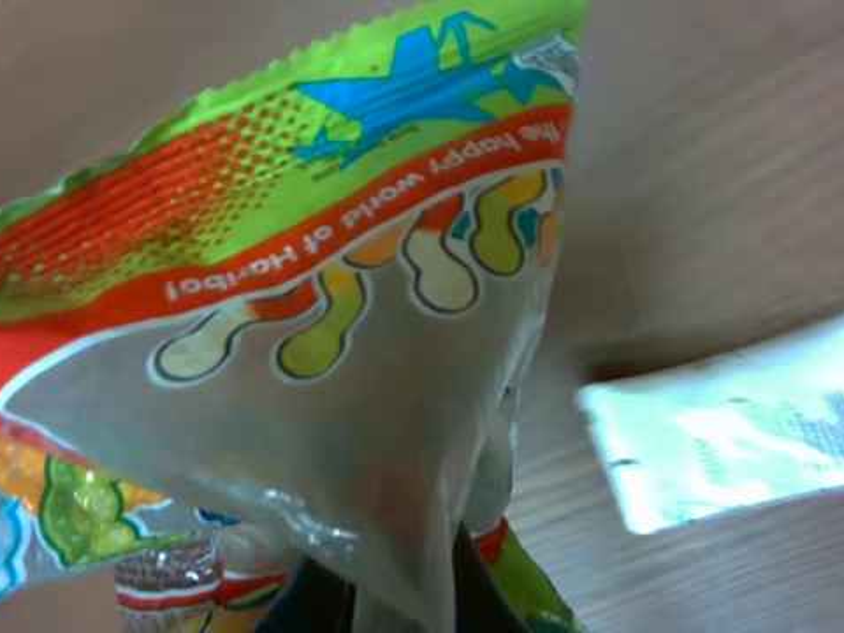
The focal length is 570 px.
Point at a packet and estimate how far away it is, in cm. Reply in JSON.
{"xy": [811, 414], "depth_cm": 23.2}
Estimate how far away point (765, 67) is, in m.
0.228
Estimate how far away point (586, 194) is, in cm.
25.2
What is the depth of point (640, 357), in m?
0.261
